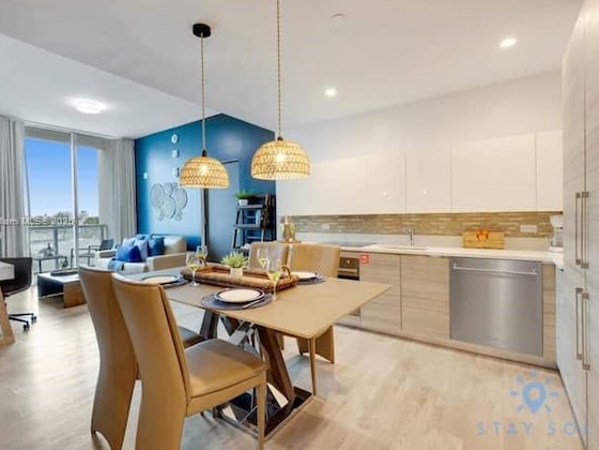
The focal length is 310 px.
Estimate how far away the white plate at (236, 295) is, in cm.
172.9
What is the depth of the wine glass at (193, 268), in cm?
220.9
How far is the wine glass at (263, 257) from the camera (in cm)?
284.3
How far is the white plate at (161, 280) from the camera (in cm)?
219.9
